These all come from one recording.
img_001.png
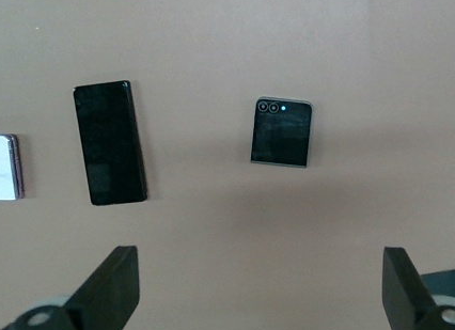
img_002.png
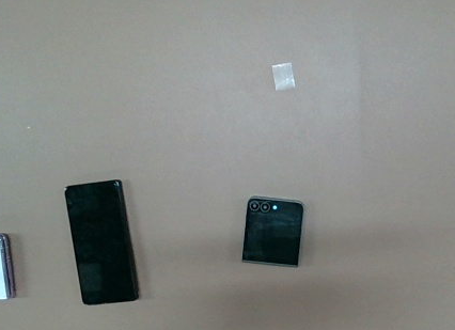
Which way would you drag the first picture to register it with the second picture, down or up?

Down

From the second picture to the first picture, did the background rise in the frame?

Yes

